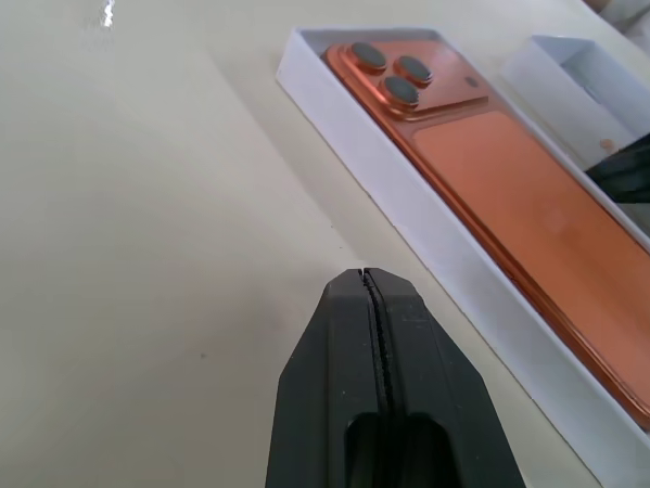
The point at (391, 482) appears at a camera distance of 6.1cm.
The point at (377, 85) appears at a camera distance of 14.4cm.
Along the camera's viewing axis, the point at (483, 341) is 12.9cm out.
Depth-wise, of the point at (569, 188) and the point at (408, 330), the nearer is the point at (408, 330).
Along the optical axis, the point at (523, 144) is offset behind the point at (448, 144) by 2.3cm.
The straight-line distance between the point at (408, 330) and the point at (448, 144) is 9.1cm.
